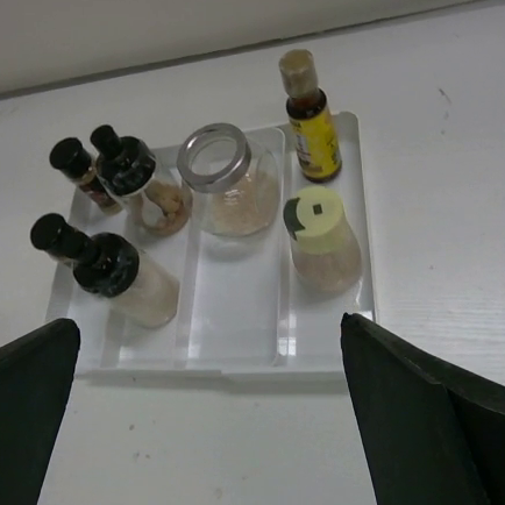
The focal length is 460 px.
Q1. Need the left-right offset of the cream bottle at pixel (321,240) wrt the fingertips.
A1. Right by 81 millimetres

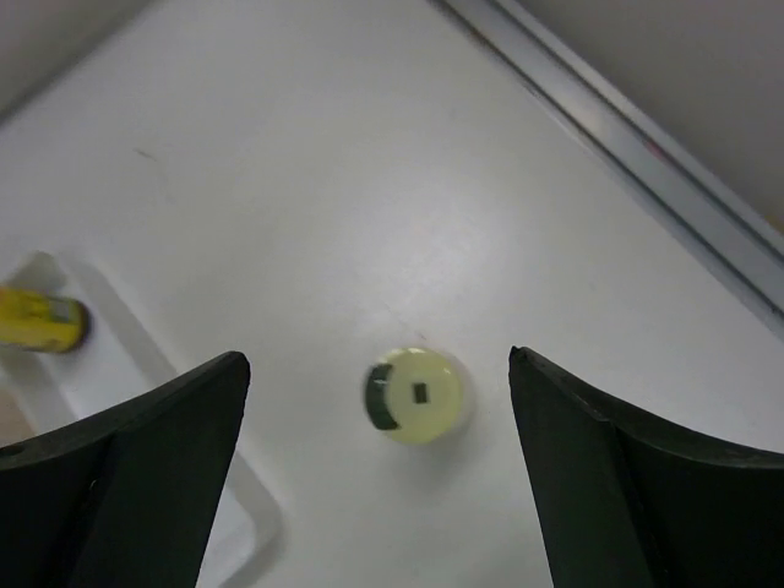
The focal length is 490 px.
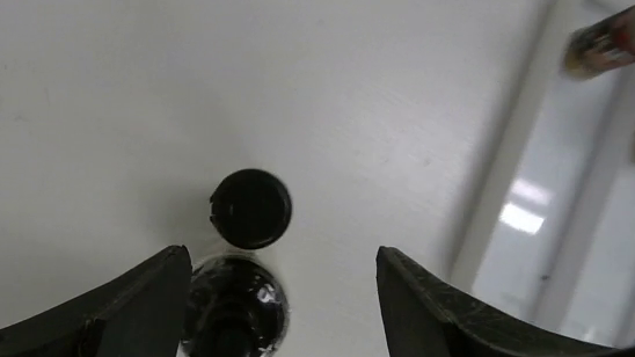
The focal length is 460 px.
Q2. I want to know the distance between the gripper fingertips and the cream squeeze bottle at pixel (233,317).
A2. 64 millimetres

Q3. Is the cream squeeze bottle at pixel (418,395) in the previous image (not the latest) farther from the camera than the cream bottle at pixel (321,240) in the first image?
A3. No

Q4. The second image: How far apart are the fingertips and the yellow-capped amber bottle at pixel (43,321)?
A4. 298 millimetres

